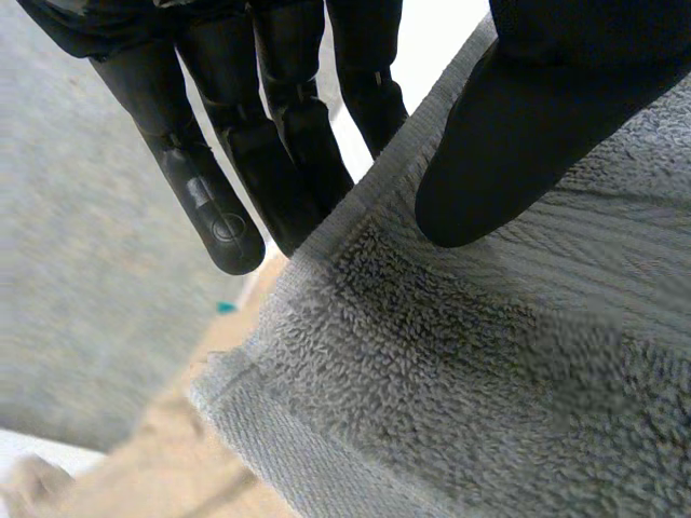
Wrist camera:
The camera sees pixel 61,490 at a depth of 33.4 centimeters.
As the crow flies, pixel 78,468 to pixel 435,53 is 65.5 centimeters.
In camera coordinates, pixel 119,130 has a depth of 55.4 centimeters.
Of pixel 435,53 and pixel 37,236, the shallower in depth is pixel 435,53.
